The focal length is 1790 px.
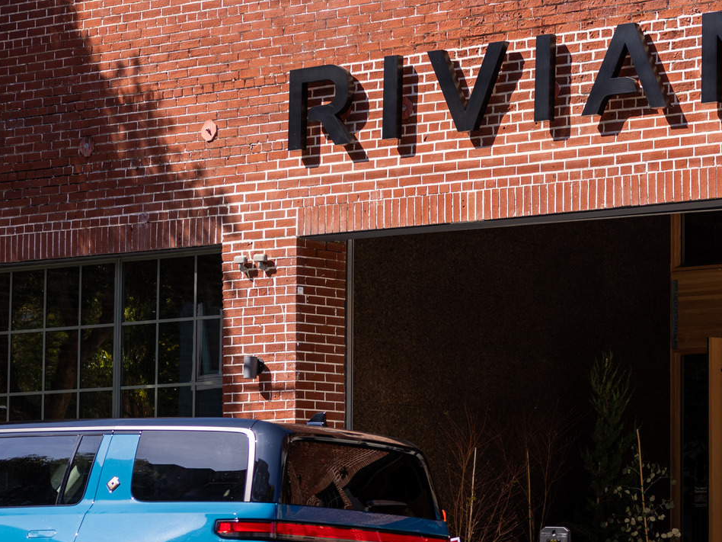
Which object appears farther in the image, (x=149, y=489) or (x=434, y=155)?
(x=434, y=155)

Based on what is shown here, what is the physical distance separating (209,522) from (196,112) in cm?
659

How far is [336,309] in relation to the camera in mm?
15041

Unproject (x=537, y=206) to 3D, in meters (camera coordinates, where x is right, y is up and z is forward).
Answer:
(1.35, 0.49, 13.68)

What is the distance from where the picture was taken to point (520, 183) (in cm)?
1378

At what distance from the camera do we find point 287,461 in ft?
31.5

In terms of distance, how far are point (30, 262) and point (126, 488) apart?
22.1ft

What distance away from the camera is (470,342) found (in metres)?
16.6

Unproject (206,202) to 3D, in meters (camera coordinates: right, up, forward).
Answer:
(-1.31, 0.58, 15.31)

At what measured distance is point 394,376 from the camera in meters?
15.7

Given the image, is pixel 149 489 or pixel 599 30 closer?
pixel 149 489

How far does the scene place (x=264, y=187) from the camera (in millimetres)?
15028

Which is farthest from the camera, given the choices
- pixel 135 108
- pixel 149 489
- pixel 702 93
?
pixel 135 108

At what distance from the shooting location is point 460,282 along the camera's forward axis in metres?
16.6

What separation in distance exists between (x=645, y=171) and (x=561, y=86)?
100cm

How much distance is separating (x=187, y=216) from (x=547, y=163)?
3.38 meters

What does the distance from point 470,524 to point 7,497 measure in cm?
597

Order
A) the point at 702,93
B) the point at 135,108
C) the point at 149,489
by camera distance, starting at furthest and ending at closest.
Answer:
the point at 135,108 > the point at 702,93 > the point at 149,489

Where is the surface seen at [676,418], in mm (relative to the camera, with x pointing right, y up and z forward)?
(3201, -1496, 18028)

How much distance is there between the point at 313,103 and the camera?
48.9 ft

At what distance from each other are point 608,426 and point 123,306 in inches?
184

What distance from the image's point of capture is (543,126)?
1373 centimetres

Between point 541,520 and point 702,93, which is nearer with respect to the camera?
point 702,93
